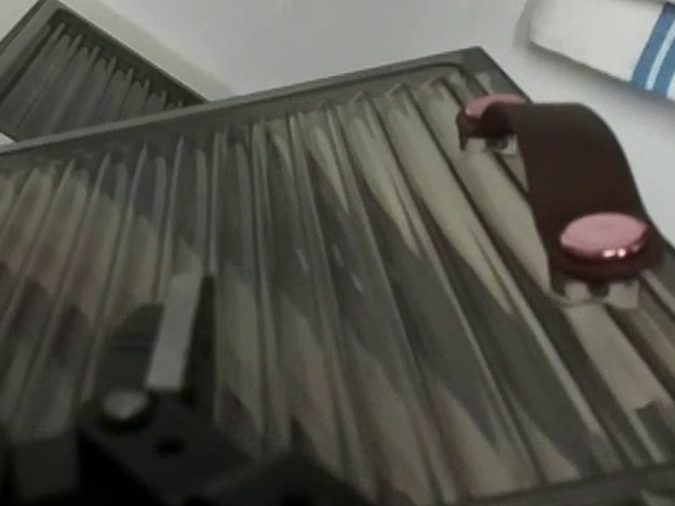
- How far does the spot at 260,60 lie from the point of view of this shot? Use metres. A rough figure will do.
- It's roughly 0.62 metres from the lens.
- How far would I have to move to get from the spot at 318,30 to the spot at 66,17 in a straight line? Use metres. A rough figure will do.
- It's about 0.16 metres.
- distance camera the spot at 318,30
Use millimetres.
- That's 618 millimetres.
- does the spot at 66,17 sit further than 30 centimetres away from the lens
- Yes
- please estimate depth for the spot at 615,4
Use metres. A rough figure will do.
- It's about 0.60 metres away.
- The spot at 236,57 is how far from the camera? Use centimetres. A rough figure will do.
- Roughly 62 centimetres.
